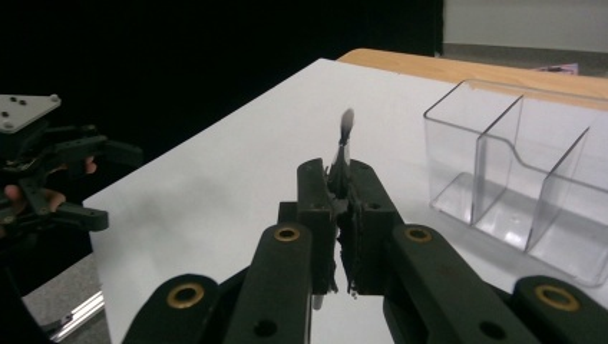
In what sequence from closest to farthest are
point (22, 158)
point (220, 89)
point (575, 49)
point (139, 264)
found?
point (22, 158), point (139, 264), point (220, 89), point (575, 49)

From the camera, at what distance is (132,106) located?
3.056ft

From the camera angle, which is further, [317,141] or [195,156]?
[195,156]

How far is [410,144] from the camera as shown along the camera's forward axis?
36.7 cm

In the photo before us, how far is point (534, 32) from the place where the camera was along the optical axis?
1.477 meters

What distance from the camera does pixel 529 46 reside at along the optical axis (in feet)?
5.003

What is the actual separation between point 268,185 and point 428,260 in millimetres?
331

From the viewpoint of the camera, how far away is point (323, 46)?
1.310 m

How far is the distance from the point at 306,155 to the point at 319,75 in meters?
0.233

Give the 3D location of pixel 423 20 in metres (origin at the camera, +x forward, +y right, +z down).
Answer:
(1.401, 0.544, -0.683)

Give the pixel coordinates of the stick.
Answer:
(347,125)

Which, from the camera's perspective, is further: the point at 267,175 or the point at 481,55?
the point at 481,55

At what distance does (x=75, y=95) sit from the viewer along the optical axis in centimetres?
83.5

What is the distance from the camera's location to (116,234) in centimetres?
39.9

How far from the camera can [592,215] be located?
0.572 feet

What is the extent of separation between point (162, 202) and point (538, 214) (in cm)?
40.9

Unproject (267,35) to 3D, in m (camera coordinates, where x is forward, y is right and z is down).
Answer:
(1.126, -0.130, -0.495)

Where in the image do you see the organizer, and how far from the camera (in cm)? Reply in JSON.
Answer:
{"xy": [524, 178], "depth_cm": 19.5}

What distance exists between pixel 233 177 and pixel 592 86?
46.4 cm
